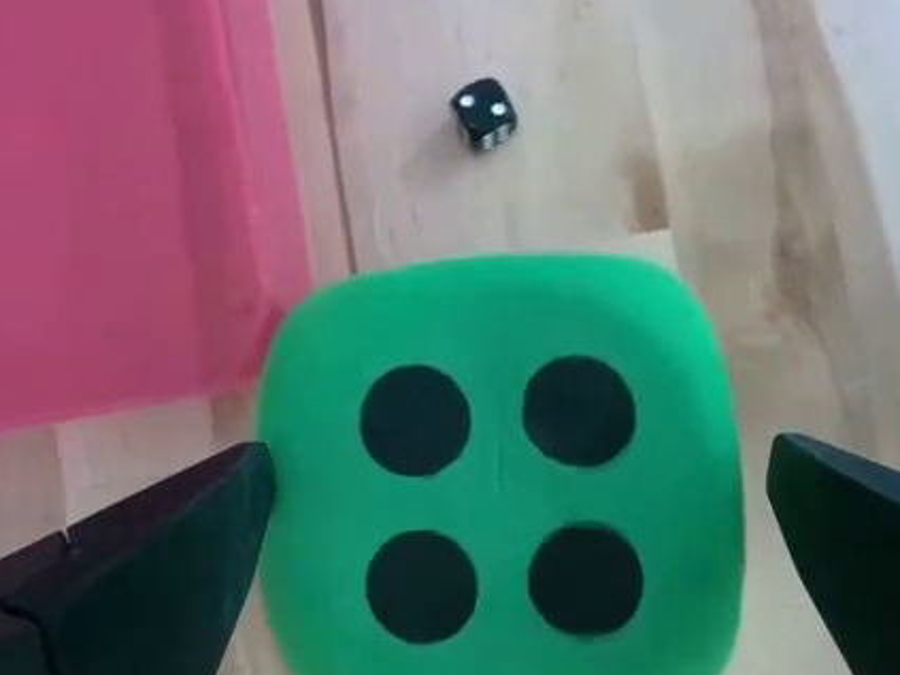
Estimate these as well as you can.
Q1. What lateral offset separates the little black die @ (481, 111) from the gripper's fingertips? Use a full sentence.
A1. For the fingers to line up with the little black die @ (481, 111), the hand should shift 0.3 inches left.

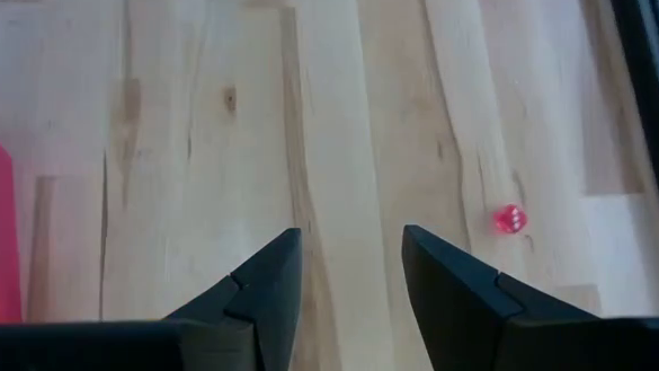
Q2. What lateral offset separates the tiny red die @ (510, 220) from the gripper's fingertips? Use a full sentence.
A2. For the fingers to line up with the tiny red die @ (510, 220), the hand should shift 4.1 inches right.

